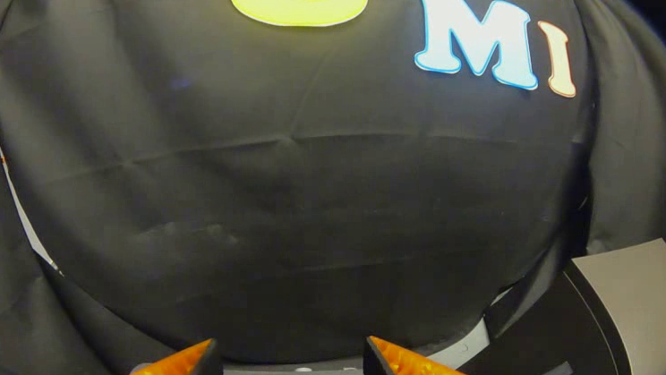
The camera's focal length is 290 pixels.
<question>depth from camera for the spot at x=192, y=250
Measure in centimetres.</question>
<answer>The depth is 59.9 cm.</answer>
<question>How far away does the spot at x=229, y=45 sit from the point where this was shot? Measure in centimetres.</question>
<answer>Somewhere near 47.6 cm.</answer>
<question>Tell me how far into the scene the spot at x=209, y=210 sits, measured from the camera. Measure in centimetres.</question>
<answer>Looks like 59.0 cm.</answer>
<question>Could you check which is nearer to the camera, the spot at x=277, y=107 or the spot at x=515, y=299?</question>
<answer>The spot at x=277, y=107 is in front.</answer>
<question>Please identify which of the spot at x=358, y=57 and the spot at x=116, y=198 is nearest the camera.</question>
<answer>It looks like the spot at x=116, y=198 is nearer.</answer>
